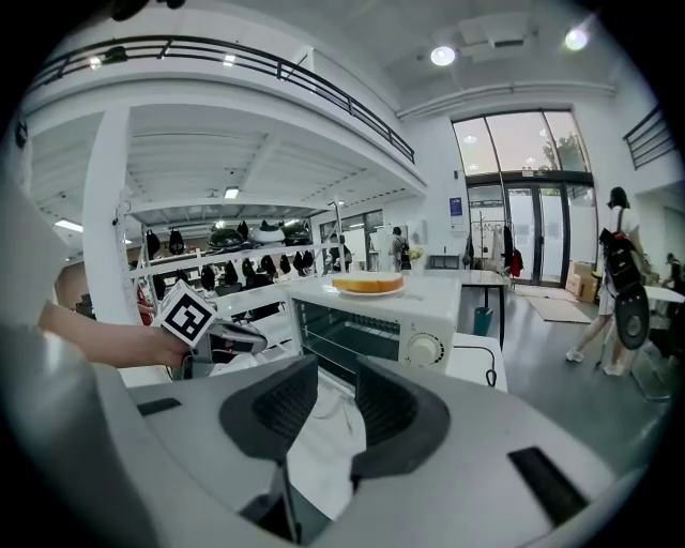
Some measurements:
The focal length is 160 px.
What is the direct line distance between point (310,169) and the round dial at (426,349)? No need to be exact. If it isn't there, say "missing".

3.2 m

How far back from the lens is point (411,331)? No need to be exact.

0.2 m

